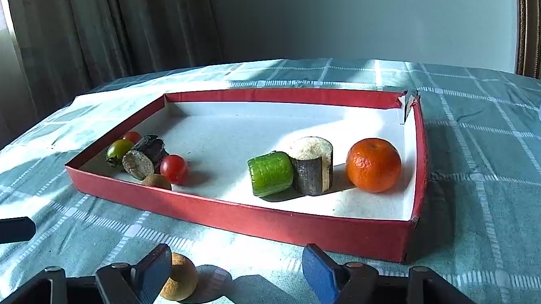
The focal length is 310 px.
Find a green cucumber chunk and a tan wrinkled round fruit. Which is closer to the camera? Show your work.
Green cucumber chunk: at (271, 171), depth ~ 22.1 cm
Tan wrinkled round fruit: at (180, 285), depth ~ 16.8 cm
Comparison: 16.8 < 22.1
Closer to the camera: tan wrinkled round fruit
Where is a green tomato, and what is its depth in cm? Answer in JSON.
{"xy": [119, 147], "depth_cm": 30.0}
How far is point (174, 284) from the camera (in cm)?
16.7
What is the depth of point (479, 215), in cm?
16.8
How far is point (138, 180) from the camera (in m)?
0.294
